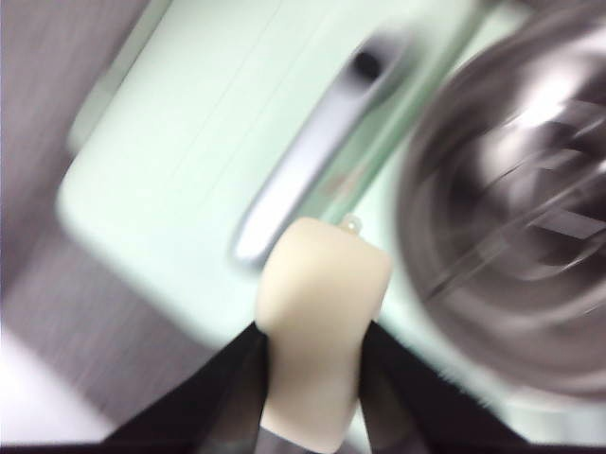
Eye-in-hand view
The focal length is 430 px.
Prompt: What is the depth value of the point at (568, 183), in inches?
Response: ~8.6 in

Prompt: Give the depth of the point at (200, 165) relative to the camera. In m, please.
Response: ~0.250 m

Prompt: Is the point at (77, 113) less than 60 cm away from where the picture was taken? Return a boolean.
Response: True

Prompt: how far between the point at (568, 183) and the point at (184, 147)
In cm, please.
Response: ~20.9 cm

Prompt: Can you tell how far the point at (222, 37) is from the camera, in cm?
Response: ~24.7 cm

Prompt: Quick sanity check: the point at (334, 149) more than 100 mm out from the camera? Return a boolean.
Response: True

